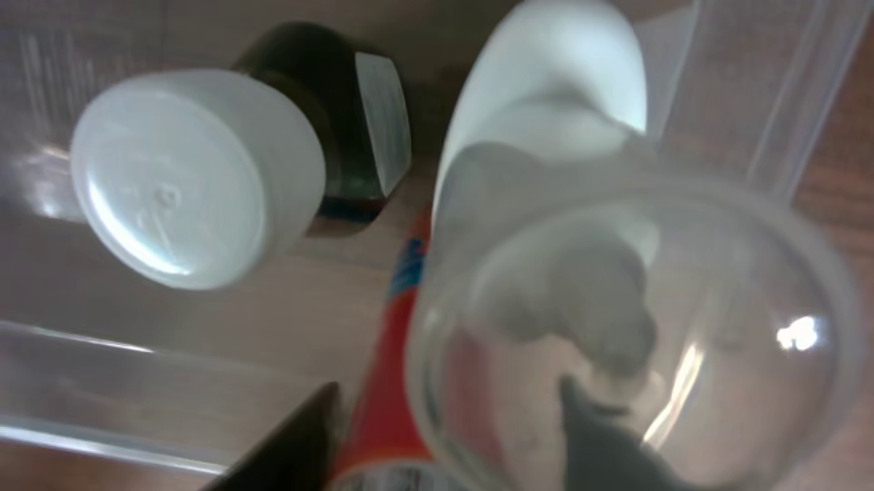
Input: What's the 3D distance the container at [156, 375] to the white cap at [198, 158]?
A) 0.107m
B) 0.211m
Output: B) 0.211m
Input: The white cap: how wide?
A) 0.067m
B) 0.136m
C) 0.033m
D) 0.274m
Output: C) 0.033m
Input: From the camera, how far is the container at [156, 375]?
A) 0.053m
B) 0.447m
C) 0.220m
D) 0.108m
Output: C) 0.220m
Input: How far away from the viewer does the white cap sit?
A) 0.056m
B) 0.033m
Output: A) 0.056m
